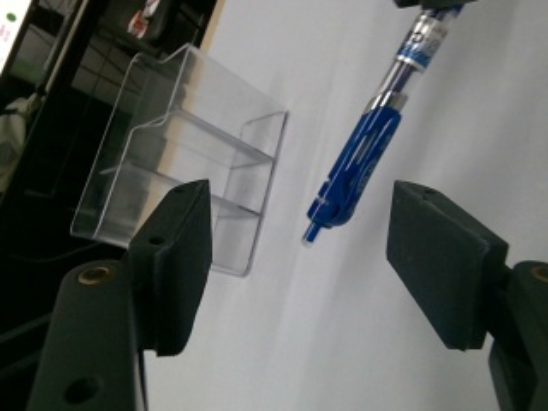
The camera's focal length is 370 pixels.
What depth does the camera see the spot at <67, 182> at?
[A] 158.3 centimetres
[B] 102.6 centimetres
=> [A] 158.3 centimetres
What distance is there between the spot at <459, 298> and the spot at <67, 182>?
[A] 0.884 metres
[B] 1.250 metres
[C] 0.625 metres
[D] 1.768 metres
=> [D] 1.768 metres
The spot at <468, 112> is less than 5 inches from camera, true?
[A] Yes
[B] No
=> [B] No
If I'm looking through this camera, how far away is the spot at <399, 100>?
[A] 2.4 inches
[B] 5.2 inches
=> [B] 5.2 inches
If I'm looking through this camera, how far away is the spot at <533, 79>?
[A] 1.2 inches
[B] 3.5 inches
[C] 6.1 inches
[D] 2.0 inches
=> [C] 6.1 inches
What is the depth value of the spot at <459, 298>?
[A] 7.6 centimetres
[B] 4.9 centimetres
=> [A] 7.6 centimetres
